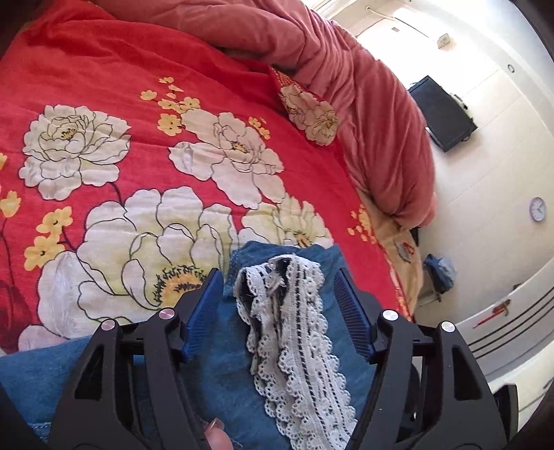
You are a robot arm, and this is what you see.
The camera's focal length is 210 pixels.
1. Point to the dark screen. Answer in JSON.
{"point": [443, 113]}
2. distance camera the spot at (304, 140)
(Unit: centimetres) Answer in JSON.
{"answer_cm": 41.3}
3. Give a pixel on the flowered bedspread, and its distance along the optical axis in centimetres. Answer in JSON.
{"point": [139, 104], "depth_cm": 17.4}
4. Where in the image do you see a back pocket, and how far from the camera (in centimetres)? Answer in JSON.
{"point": null, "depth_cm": null}
